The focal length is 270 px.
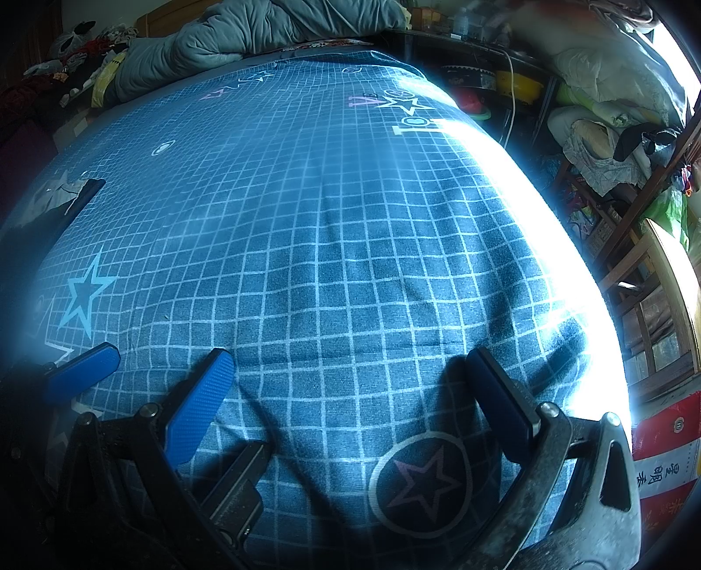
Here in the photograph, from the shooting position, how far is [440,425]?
0.084 m

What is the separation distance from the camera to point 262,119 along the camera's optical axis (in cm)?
23.9

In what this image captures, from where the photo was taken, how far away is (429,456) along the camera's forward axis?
0.078m

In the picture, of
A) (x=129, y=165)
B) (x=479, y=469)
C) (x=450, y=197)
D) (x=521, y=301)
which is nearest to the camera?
(x=479, y=469)

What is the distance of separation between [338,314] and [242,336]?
0.135 ft

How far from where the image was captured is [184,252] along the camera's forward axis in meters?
0.132

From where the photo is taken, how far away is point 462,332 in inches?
4.05

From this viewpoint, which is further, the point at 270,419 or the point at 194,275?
the point at 194,275

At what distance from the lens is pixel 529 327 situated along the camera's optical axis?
0.317 feet

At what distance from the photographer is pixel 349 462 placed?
0.078 meters

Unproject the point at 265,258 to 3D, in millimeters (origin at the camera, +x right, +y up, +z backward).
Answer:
(-39, 10, -125)

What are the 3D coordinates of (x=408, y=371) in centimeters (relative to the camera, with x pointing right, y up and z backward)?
(2.3, -3.5, -9.5)

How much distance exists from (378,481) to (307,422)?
0.109ft

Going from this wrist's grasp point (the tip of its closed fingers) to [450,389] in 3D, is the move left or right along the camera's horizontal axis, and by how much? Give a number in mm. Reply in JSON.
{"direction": "right", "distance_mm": 39}

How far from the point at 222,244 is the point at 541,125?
49.40 inches

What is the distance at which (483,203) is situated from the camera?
13.5 centimetres

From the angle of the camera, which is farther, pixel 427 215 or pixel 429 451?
pixel 427 215

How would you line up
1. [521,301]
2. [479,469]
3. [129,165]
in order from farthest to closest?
[129,165] > [521,301] > [479,469]

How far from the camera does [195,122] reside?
0.280m

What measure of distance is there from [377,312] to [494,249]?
0.068 metres

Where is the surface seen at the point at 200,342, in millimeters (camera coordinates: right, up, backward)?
(-63, -28, -102)

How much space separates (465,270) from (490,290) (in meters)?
0.016

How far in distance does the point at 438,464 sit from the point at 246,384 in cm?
7.9

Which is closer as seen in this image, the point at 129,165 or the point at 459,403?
the point at 459,403

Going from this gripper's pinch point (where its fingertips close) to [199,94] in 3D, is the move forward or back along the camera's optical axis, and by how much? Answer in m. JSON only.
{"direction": "forward", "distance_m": 0.271}

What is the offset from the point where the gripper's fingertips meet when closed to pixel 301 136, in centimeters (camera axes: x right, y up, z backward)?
(-3.8, 15.5, -7.2)

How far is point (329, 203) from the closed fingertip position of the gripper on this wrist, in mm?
80
